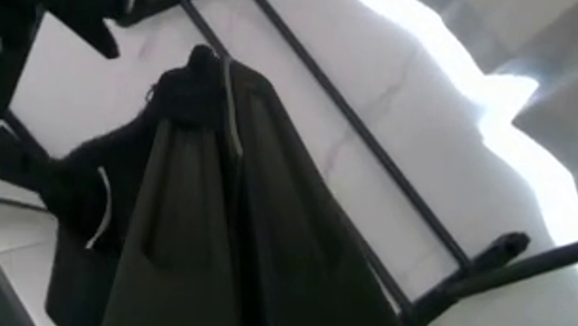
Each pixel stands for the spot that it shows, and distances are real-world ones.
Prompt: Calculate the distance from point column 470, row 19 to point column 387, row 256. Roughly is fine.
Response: ~20 inches

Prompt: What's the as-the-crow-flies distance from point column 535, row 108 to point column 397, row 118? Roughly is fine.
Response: Approximately 10 inches.

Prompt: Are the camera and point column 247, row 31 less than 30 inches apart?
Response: No.

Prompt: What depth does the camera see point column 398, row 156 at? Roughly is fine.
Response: Looks like 47 inches.

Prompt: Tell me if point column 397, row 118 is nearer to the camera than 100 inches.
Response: Yes.

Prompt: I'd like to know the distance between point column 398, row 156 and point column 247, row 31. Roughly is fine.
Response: Around 14 inches.

